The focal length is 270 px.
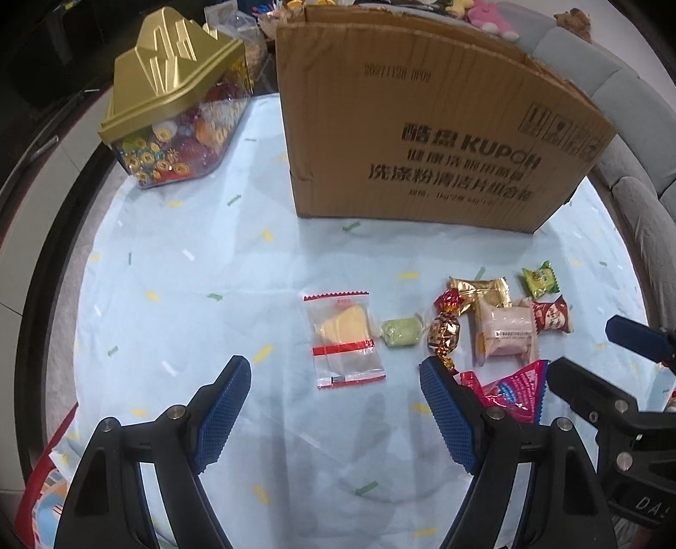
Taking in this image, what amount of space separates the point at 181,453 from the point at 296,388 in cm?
10.9

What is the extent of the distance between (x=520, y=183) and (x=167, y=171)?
325mm

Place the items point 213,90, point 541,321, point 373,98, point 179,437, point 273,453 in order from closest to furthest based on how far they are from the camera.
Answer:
point 179,437
point 373,98
point 273,453
point 541,321
point 213,90

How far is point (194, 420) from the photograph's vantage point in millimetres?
65

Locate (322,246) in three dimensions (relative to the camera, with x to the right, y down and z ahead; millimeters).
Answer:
(-12, -21, 201)

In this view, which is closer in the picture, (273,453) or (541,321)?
(273,453)

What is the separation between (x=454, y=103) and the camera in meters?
0.110

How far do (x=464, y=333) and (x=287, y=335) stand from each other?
4.92 inches

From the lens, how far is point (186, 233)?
0.207m

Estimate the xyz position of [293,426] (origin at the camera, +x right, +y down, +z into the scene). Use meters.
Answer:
(-0.028, 0.094, 0.145)

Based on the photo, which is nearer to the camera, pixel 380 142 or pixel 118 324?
pixel 380 142

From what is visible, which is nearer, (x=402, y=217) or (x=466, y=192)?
(x=466, y=192)

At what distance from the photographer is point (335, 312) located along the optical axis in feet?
0.570

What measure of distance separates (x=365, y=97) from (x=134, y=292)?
228 mm

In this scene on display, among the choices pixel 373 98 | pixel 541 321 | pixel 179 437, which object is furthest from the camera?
pixel 541 321

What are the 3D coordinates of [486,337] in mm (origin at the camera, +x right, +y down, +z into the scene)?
(97, 40, 150)

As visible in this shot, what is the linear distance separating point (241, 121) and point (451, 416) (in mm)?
367

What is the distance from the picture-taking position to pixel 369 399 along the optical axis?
0.154m

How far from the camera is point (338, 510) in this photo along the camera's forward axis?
118 mm

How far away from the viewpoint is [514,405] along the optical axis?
0.120m

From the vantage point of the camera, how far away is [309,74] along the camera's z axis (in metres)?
0.102

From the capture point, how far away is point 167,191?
0.232 meters

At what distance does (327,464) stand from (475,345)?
0.126m
